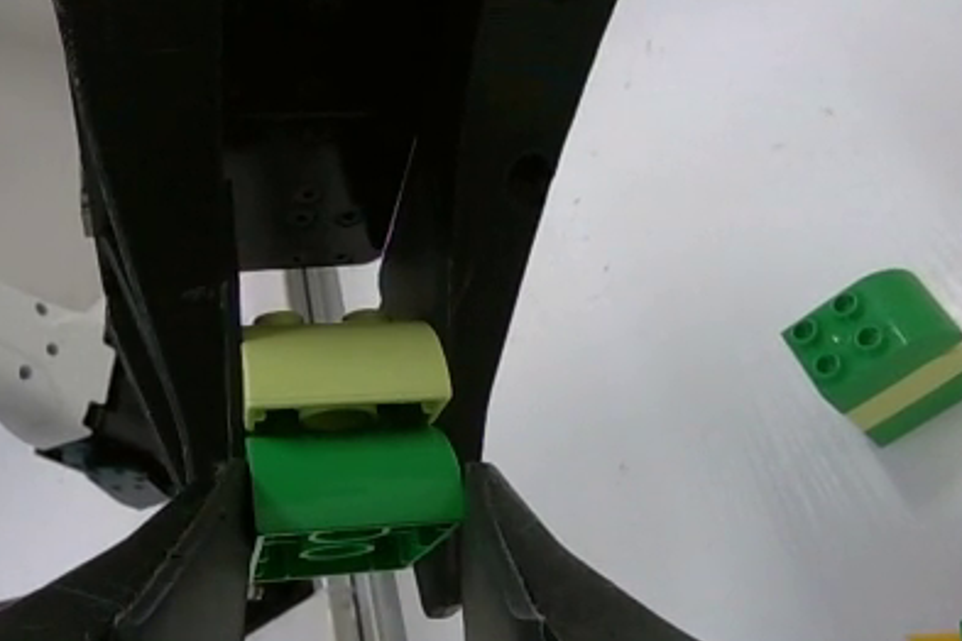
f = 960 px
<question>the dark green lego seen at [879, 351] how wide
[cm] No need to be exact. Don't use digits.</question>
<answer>five centimetres</answer>
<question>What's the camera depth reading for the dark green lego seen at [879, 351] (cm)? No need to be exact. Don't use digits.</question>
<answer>thirty-two centimetres</answer>
